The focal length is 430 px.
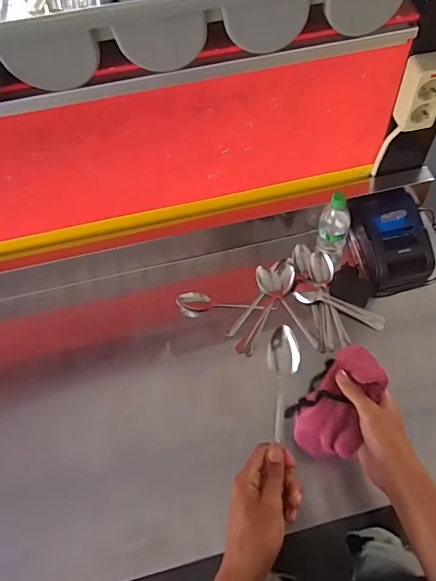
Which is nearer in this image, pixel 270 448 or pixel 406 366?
pixel 270 448

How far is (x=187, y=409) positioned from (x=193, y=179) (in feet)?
1.258

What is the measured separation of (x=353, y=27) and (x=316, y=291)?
0.457 metres

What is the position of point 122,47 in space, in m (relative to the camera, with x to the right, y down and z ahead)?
(-0.104, -0.266, 0.456)

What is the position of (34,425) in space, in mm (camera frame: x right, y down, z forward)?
(-289, 211, 778)

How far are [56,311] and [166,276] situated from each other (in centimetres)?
27.4

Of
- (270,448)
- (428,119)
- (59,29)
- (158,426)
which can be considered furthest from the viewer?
(158,426)

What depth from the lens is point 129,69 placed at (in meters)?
0.487

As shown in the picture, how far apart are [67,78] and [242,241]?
491 millimetres

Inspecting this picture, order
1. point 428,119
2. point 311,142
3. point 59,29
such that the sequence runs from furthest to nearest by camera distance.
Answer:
point 311,142 → point 428,119 → point 59,29

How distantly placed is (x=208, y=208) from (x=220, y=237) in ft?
0.308

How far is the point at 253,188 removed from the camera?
774 mm

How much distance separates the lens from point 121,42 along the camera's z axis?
45.0cm

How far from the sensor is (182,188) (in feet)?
2.456

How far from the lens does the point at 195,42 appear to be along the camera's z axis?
461mm

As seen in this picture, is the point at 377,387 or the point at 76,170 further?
the point at 76,170

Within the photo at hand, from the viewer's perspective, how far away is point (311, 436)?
0.588 m

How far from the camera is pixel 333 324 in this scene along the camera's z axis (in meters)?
0.768

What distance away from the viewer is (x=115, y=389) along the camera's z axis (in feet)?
2.653

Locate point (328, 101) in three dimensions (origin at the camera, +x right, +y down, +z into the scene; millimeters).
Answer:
(168, -288, 613)

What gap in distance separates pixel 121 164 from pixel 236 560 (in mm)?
541

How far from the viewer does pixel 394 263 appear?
0.736 metres

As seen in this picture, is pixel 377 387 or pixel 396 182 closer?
pixel 377 387
